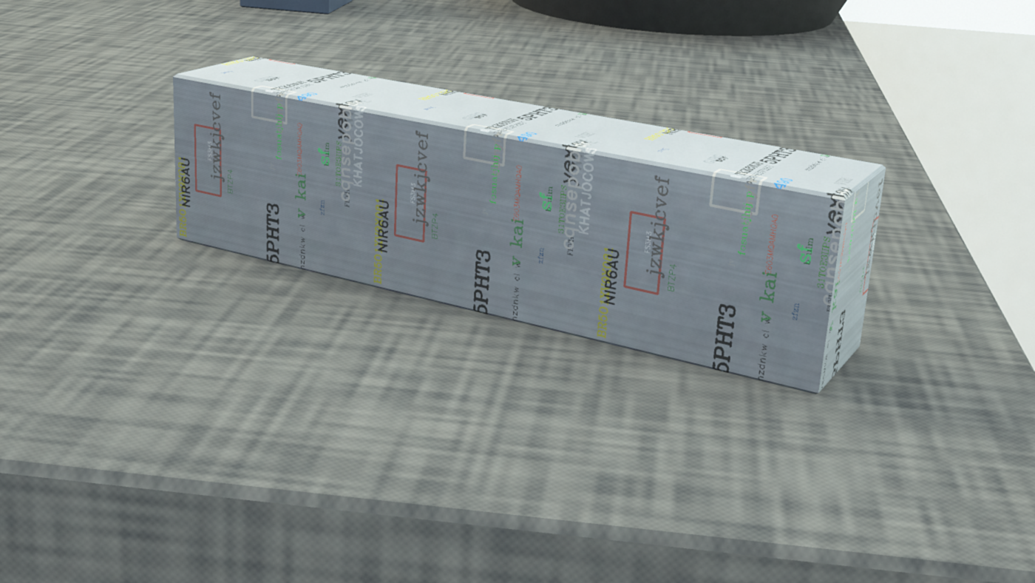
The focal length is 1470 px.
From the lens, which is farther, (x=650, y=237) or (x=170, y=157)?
(x=170, y=157)

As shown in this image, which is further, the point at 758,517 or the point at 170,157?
the point at 170,157

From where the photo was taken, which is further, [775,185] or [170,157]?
[170,157]

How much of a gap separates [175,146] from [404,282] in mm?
79

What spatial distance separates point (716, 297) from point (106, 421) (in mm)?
140

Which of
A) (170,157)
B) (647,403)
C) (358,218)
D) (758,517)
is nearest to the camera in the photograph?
(758,517)

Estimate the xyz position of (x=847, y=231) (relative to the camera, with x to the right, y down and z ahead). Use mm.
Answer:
(75, -14, 333)

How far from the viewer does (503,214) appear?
36.7 centimetres

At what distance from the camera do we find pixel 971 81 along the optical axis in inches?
165.15

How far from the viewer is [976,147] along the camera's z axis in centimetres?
343.4

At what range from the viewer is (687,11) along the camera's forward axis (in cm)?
78.2

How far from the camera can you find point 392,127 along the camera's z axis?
1.231ft

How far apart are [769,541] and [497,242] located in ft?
0.404

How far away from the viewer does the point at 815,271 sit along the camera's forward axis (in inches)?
13.09

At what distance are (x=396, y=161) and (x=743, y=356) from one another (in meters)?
0.102

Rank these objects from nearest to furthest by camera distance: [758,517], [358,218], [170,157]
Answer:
1. [758,517]
2. [358,218]
3. [170,157]

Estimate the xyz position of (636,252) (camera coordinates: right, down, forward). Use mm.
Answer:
(29, -9, 352)

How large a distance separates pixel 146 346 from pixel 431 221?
0.079 meters

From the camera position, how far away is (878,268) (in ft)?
1.417

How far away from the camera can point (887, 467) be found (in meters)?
0.308

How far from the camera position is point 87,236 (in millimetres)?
419

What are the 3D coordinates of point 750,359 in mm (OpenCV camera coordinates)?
(55, 16, 346)

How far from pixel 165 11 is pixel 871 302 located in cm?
48.5
